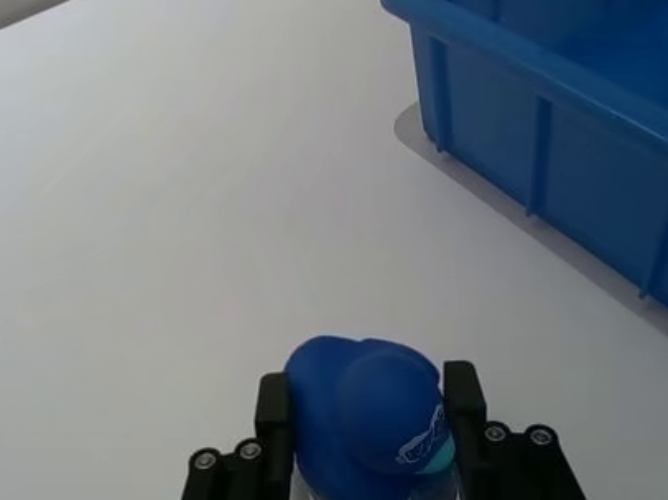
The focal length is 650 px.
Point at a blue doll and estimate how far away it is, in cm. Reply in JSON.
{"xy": [362, 420], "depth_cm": 15.4}
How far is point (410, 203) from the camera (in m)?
0.240
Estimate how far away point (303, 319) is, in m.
0.211
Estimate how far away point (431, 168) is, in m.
0.251
